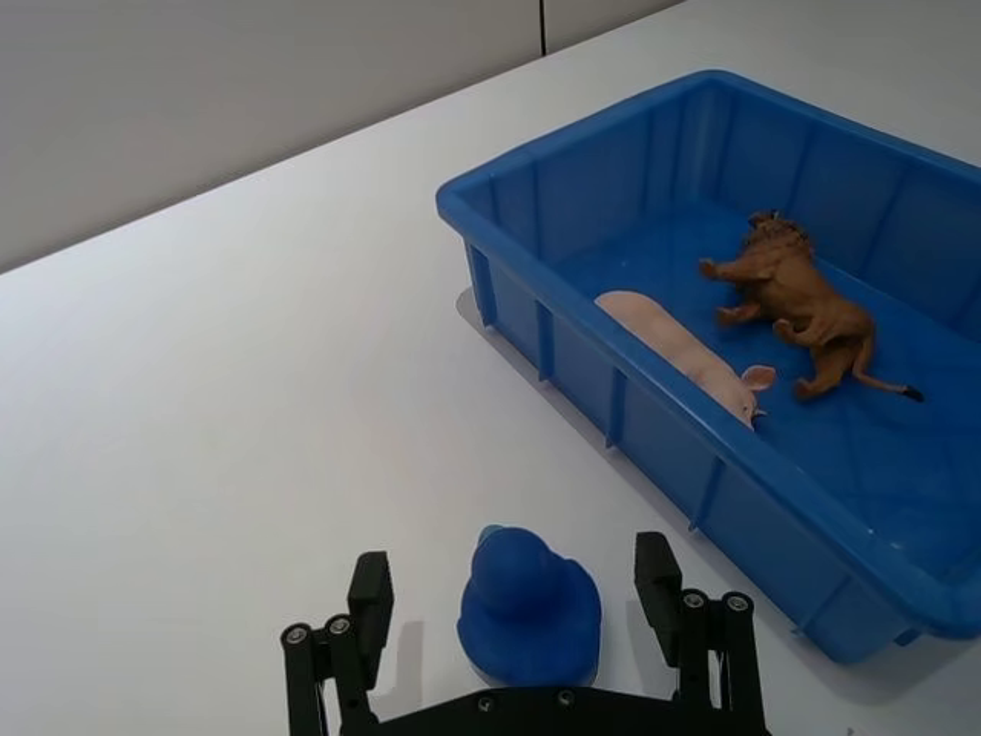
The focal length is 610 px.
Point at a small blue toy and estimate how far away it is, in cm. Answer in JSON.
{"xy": [529, 606], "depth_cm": 16.8}
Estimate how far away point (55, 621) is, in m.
0.221
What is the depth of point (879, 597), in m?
0.141
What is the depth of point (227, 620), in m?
0.217
